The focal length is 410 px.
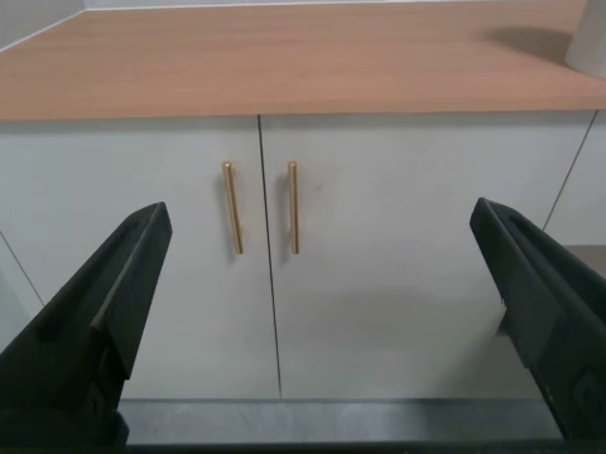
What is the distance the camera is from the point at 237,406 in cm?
99.5

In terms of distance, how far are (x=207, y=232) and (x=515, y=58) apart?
498 millimetres

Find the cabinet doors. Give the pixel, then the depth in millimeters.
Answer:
(395,290), 676 millimeters

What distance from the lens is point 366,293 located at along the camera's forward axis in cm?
67.8

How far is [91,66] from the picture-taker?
55.8cm

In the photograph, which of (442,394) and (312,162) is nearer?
(312,162)

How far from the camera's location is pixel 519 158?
0.522 metres

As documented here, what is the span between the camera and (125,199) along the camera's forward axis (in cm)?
53.4

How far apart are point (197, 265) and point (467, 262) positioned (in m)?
0.415

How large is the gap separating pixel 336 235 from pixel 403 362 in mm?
375

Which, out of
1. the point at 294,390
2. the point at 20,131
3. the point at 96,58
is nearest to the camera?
the point at 20,131

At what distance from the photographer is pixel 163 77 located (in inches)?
20.23

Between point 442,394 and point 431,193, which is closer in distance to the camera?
point 431,193

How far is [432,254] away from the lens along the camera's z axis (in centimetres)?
62.6

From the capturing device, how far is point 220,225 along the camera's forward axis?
0.570m

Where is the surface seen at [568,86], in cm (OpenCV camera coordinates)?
(31.0, -16.5, 48.7)

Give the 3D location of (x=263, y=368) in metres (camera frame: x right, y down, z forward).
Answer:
(-0.081, 0.285, 0.819)

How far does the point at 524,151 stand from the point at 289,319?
441 millimetres
